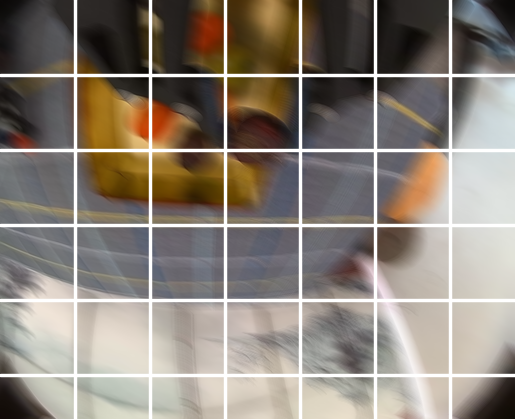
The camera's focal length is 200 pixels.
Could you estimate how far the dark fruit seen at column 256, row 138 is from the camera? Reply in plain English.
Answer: Its depth is about 4.0 inches.
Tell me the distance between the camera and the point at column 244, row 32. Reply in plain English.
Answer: Roughly 5.1 inches from the viewpoint.
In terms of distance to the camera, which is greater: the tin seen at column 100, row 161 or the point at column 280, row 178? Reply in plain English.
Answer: My answer is the point at column 280, row 178.
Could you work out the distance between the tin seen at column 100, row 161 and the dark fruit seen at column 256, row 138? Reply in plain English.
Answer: ~6.8 inches
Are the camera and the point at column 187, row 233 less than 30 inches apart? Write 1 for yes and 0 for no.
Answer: 1
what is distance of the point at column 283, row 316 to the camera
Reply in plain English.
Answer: Looks like 41.2 inches.
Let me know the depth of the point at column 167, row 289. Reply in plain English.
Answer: Its depth is about 16.1 inches.
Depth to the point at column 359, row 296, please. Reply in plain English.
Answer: About 49.4 inches from the camera.
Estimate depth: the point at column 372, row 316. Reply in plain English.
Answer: Looks like 43.8 inches.
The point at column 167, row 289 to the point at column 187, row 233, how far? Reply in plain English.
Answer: I'd say 9.1 inches.
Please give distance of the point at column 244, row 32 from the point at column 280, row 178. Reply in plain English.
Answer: Around 6.9 inches, point to point.
